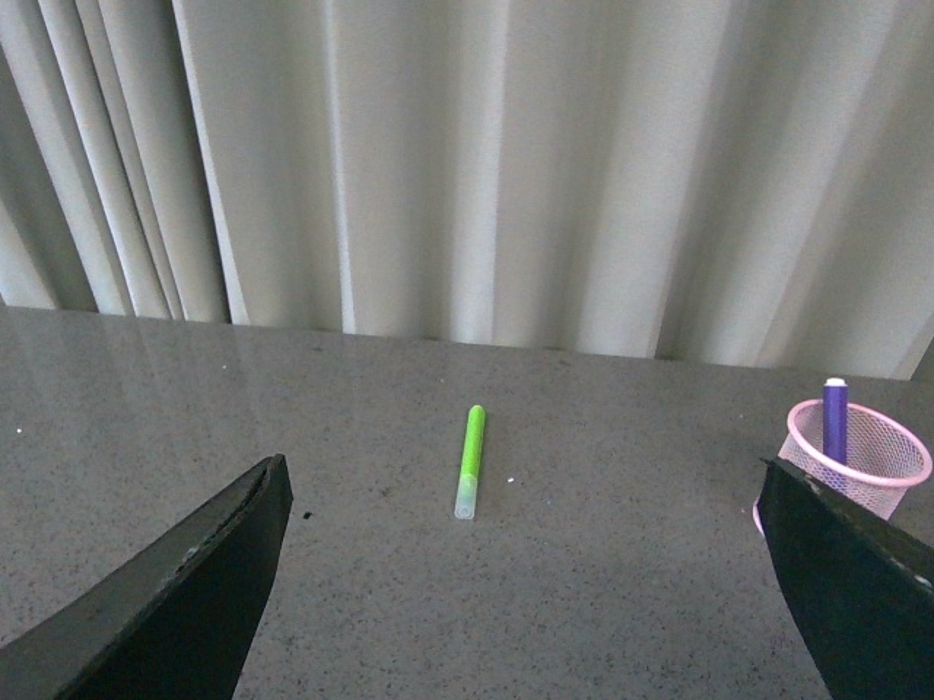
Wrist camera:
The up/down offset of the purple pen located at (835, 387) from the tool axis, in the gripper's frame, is 164 millimeters down.
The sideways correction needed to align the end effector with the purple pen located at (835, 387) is 265 millimeters to the right.
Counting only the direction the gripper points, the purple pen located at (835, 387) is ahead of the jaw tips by 283 millimeters.
